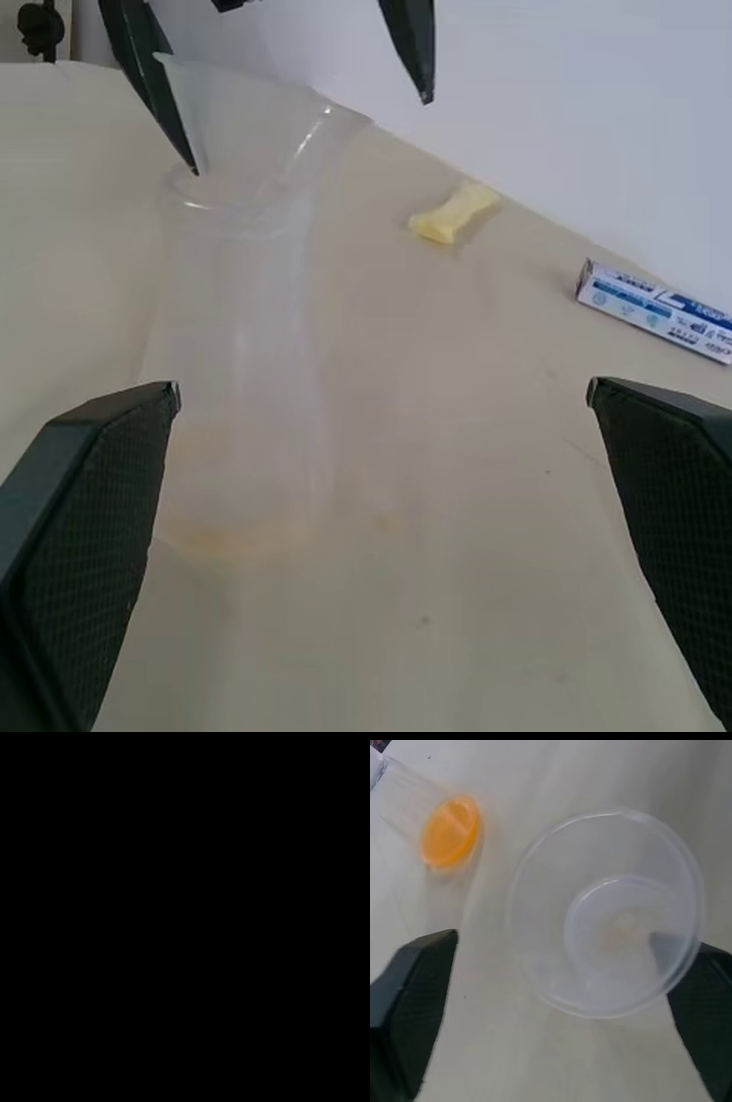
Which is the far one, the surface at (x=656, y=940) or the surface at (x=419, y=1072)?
The surface at (x=656, y=940)
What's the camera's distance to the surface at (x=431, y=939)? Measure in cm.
8.2 cm
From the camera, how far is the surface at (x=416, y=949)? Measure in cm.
7.1 cm
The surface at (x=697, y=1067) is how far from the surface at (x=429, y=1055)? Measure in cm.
7.2 cm
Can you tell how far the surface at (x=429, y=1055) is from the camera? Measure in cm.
7.6 cm
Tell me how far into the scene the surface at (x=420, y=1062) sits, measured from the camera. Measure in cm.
7.0 cm
